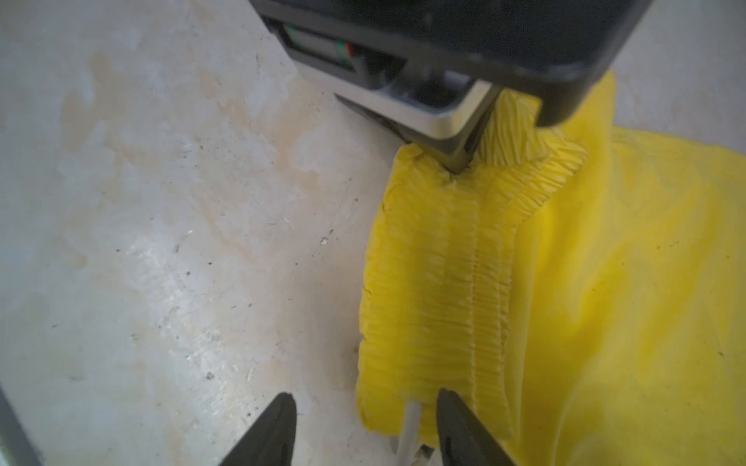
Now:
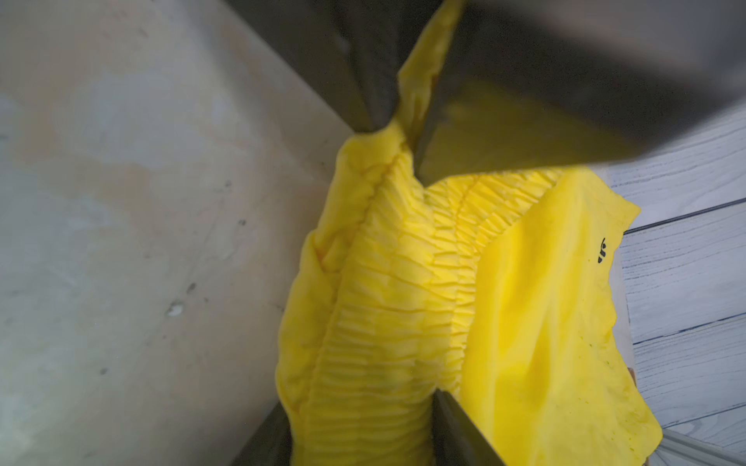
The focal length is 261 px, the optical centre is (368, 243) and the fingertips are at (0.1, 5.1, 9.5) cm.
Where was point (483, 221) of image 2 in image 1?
[511, 200]
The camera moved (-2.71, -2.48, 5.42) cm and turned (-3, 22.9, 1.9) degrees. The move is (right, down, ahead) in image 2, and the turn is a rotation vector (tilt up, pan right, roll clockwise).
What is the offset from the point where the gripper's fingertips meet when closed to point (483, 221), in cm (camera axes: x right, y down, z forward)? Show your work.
In image 1: (511, 200)
Lens distortion: small
Without the rotation = (511, 200) rotated by (3, -22.9, -1.9) degrees = (394, 189)
Parallax in x = 394 - 483 = -89 px
Pixels from centre = 394 - 368 = 26 px
Depth = (focal length · move right - pixels from centre · move ahead) / parallax = (261 · (-2.71) - 26 · 5.42) / (-89) = (-707.31 - 140.92) / (-89) = -848.23 / (-89) = 9.5 cm
Right of the camera = (x - centre x) · depth / focal length = (483 - 368) · 9.5 / 261 = 4.2 cm
Down from the camera = (y - centre y) · depth / focal length = (221 - 243) · 9.5 / 261 = -0.8 cm
From the fingertips = (right, down, depth) - fingertips = (4.2, -0.8, 9.5) - (0.1, 5.1, 9.5) = (4.1, -5.9, 0.0) cm
Between the fingers? no
